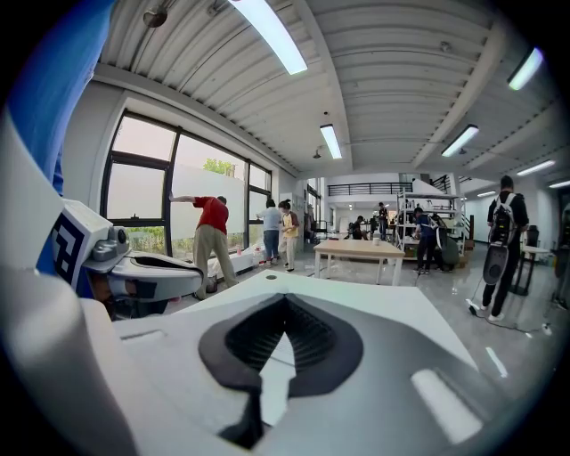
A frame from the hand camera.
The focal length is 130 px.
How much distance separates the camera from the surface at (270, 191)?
Maybe 12.4 feet.
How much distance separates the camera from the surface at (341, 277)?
Maybe 7.8 feet.
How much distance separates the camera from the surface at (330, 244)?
Maybe 5.7 feet.
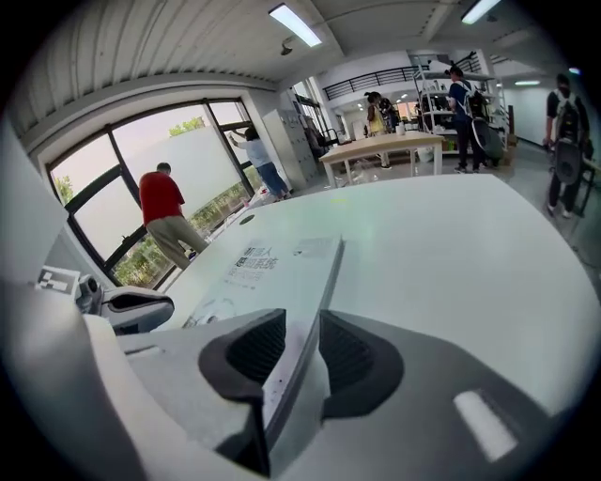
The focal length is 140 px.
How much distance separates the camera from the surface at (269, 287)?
Maybe 0.6 feet.
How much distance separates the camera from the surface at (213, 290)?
Maybe 0.7 feet.
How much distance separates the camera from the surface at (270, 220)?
Maybe 1.2 feet.
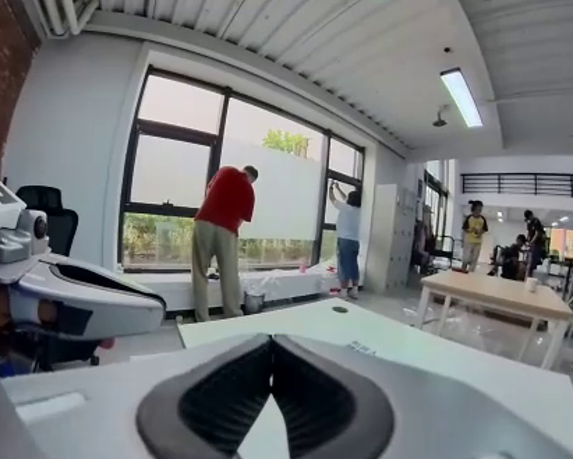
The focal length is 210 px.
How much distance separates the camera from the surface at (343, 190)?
Maybe 11.3 feet.
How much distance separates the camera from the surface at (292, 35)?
Maybe 5.3 feet.
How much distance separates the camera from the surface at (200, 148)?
Maybe 7.0 feet.
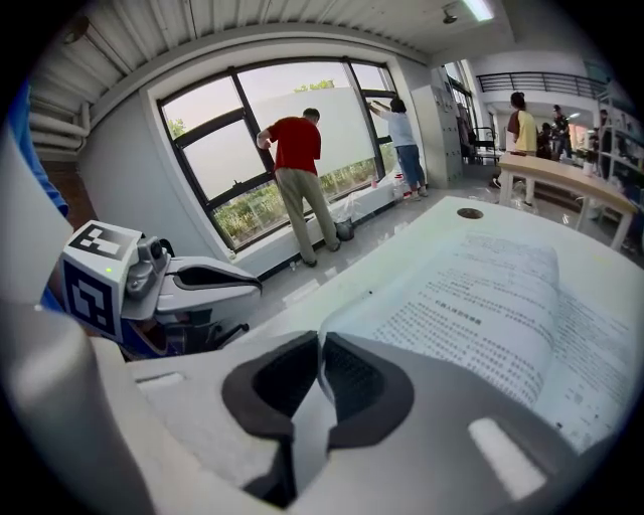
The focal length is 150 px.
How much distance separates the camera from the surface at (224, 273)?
Maybe 0.5 feet.
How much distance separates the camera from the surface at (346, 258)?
Maybe 5.4 feet.
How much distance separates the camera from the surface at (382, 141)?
Maybe 6.8 feet.
